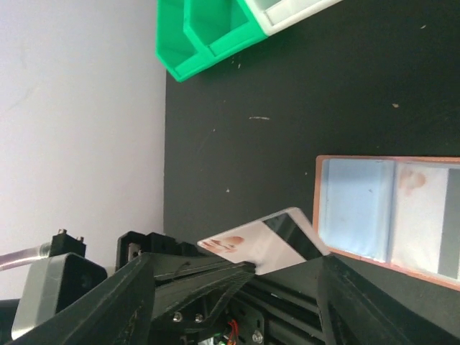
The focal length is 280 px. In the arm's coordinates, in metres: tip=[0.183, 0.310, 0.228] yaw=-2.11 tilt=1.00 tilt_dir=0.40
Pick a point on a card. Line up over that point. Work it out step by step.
Card: pixel (278, 241)
Where the gripper would land: (442, 223)
Gap right in the picture: about -0.026 m
Gap up in the picture: about 0.001 m
Picture right, in the arm's axes = (cos(yaw), sin(yaw)) = (cos(-2.11), sin(-2.11)) = (-0.513, -0.858)
Picture up, in the arm's axes = (-sin(yaw), cos(yaw)) = (0.858, -0.513)
Move = gap right * picture right + gap up * picture up = -0.026 * (-0.513, -0.858) + 0.001 * (0.858, -0.513) = (0.014, 0.022) m
Target = tip + move = (0.183, 0.310) + (0.014, 0.022) = (0.197, 0.332) m
Length of the move = sqrt(0.014^2 + 0.022^2) = 0.026 m
Lined up to begin with (within 0.02 m)? 0.026 >= 0.02, so no
